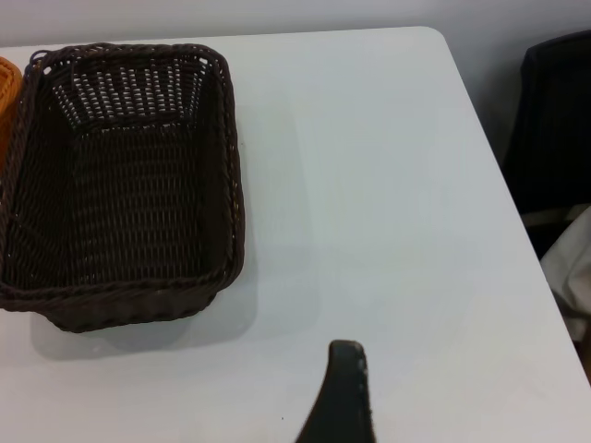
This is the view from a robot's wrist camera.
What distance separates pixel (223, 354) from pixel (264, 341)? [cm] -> about 3.8 centimetres
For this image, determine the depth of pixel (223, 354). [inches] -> about 19.3 inches
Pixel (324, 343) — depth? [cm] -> about 49.8 centimetres
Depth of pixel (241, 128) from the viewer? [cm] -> about 64.6 centimetres
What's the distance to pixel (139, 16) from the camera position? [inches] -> about 29.4 inches
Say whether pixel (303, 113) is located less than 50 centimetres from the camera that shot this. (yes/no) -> no
